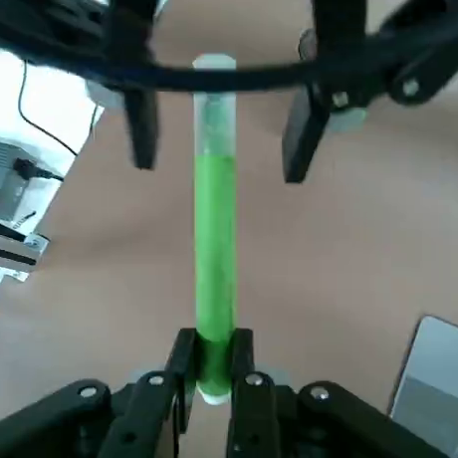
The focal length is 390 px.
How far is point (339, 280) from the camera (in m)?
0.55
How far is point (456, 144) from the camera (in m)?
0.58
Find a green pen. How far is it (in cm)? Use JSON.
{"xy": [216, 229], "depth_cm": 13.9}
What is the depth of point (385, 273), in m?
0.54
